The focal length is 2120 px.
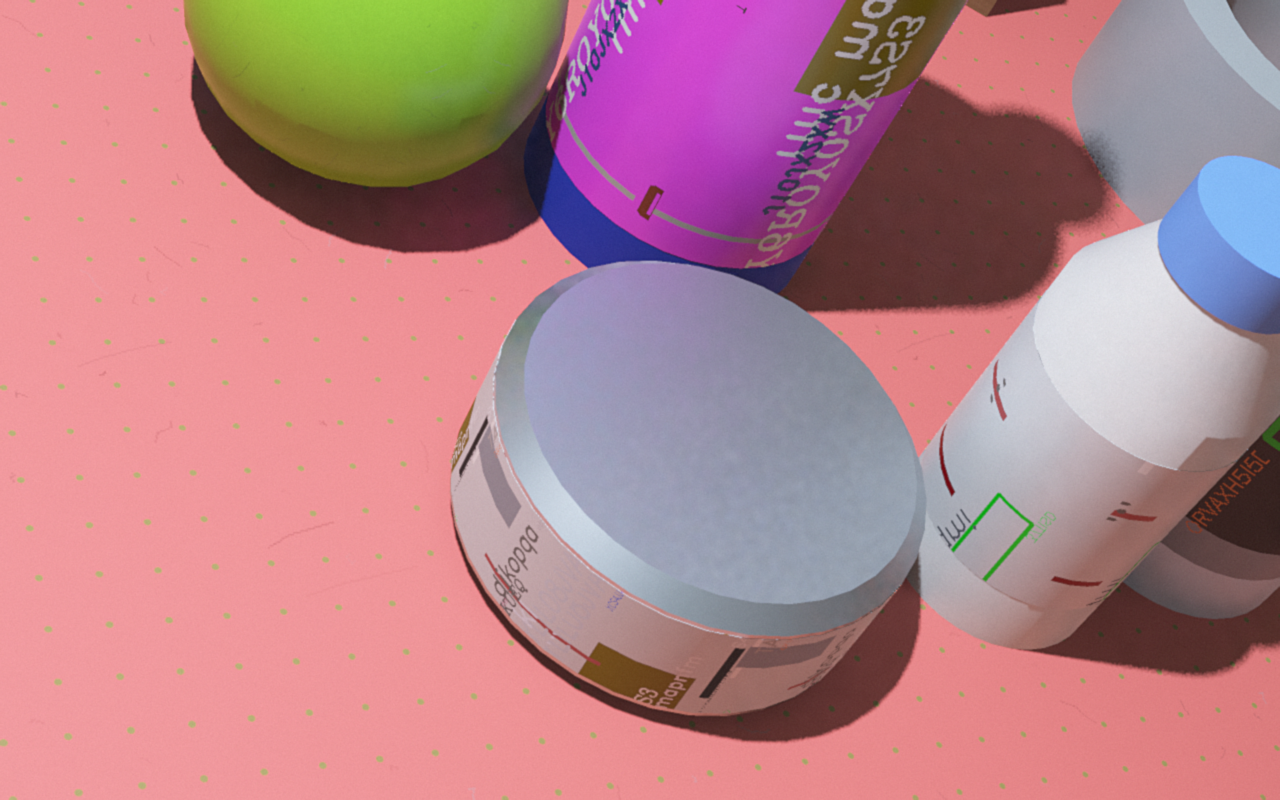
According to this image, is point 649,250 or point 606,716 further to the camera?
point 649,250

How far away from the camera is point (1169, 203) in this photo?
524 millimetres

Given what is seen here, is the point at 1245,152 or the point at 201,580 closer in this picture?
the point at 201,580

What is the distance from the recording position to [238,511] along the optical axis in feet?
1.232

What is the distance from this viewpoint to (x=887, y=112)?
42.1cm

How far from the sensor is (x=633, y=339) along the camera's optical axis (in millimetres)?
388

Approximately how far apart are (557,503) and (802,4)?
10.4 centimetres

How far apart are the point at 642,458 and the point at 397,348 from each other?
0.221 ft

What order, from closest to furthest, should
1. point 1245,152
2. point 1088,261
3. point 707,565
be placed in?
1. point 707,565
2. point 1088,261
3. point 1245,152

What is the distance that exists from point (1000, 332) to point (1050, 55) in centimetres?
11.3

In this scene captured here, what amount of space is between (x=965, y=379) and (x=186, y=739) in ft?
0.661

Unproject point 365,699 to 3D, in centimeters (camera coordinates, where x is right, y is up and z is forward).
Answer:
(-4.7, -5.1, 36.1)

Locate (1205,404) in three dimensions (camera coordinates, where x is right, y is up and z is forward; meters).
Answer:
(0.099, -0.001, 0.371)

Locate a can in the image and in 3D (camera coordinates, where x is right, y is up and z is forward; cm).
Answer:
[685, 488], at (0.8, -1.5, 37.0)

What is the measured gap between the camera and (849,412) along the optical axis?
0.397 m

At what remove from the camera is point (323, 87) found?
392mm

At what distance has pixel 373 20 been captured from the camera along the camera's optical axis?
0.386 meters

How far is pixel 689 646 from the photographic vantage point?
0.362 meters
